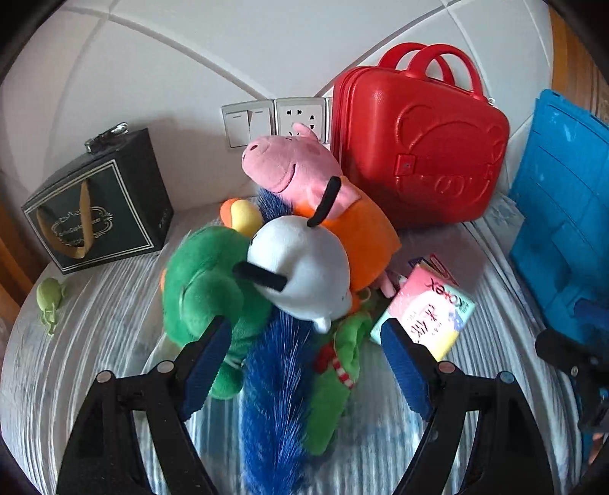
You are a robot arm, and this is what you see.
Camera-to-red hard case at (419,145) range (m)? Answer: 0.227
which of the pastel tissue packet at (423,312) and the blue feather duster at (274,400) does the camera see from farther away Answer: pastel tissue packet
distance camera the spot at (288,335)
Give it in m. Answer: 0.168
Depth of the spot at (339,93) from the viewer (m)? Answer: 0.239
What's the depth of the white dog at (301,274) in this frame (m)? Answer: 0.129
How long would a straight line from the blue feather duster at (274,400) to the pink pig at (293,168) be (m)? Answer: 0.196
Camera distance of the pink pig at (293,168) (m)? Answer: 0.205
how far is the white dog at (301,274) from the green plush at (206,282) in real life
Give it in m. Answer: 0.053
